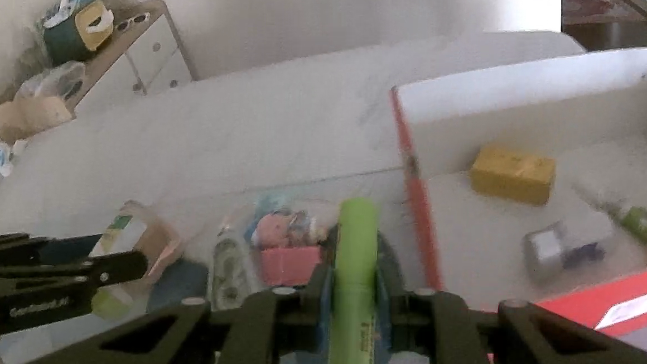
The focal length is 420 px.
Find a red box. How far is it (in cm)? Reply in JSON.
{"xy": [643, 287], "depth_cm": 17.7}
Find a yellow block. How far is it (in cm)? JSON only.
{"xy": [512, 172], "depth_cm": 33.4}
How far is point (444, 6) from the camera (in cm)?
120.3
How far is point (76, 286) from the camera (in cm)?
18.3
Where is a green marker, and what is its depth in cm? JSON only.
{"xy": [356, 287], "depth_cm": 13.2}
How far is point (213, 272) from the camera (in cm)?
33.3
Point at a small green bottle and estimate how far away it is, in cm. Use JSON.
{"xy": [638, 223], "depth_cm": 28.1}
